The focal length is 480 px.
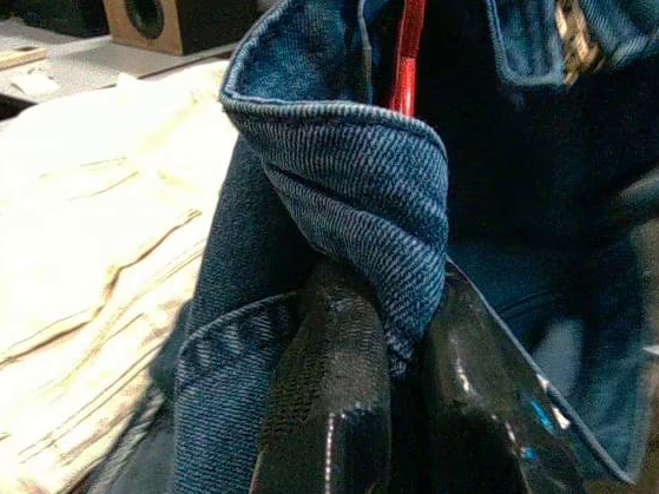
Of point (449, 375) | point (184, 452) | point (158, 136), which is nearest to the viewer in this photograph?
point (449, 375)

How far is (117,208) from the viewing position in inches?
16.24

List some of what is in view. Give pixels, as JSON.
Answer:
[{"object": "red wire", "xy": [413, 37]}]

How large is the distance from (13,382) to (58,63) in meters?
0.84

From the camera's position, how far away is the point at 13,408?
0.956 feet

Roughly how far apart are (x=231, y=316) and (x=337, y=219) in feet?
0.13

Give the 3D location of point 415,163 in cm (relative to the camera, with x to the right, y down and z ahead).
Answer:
(1.2, -1.1, 6.5)

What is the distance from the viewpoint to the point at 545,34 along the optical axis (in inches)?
4.60

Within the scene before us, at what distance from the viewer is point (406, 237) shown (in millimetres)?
67

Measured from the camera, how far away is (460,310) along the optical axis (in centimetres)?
6.9

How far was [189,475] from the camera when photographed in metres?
0.09

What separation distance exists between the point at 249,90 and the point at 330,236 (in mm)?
30

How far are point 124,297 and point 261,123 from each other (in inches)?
12.29

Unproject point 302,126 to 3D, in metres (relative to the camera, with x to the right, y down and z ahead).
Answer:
(-0.004, -0.016, 0.064)

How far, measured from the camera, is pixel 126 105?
50.4 centimetres

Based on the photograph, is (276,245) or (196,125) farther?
(196,125)

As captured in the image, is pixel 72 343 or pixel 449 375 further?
pixel 72 343

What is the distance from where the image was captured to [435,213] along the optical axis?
0.07 meters
